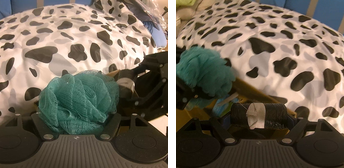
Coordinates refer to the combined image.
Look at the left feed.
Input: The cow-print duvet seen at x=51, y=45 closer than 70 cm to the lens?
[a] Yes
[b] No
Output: [a]
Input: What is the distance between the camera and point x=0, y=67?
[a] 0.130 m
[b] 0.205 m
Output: [b]
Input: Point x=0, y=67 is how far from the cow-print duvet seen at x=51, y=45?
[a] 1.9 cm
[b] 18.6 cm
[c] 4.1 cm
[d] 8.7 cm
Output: [b]
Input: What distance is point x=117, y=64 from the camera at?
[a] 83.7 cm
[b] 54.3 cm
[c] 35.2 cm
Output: [c]
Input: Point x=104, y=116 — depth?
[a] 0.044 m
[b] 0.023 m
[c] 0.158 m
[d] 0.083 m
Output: [d]
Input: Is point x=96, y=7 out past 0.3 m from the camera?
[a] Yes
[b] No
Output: [a]
